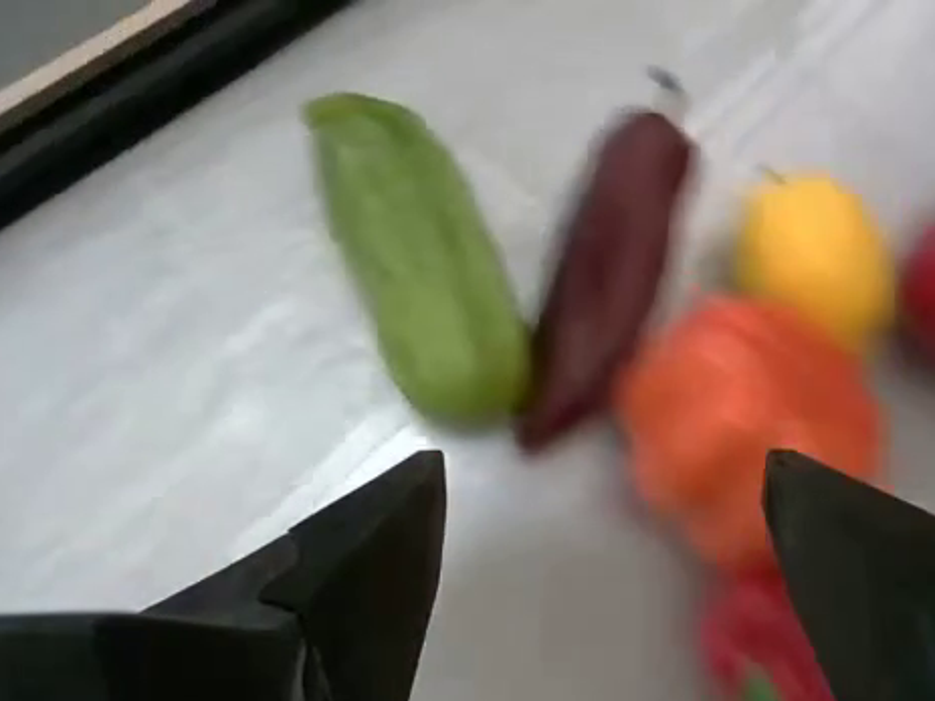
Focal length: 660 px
Query: Fill the blank with left or right so the sentence is correct for the camera view: 'The gripper is not to the ___ of the cucumber.'
Result: left
Query: If each object's y is its pixel distance from the top edge of the image, which is farther from zero, the cucumber or the red pepper at (756, 647)?
Result: the red pepper
Query: A robot computes the horizontal offset from the red pepper at (756, 647) to the cucumber in image pixels, with x increasing rightward. Is that offset positive or negative?
Result: negative
Query: Would you need to subtract from the red pepper at (756, 647)'s x-coordinate to reach the centre's x?
Result: yes
